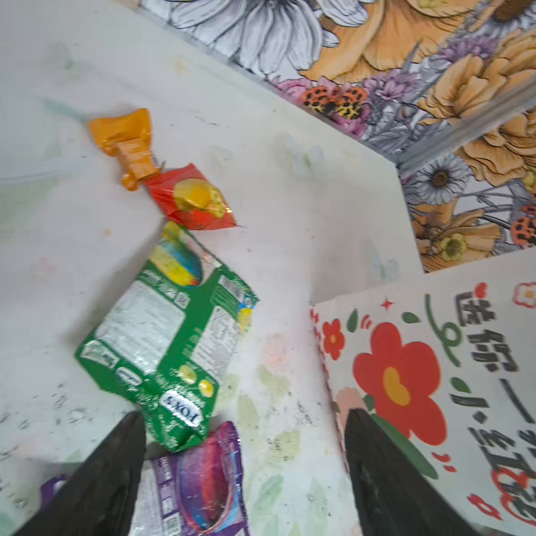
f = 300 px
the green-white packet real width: 4.7 in
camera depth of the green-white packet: 10.4 in
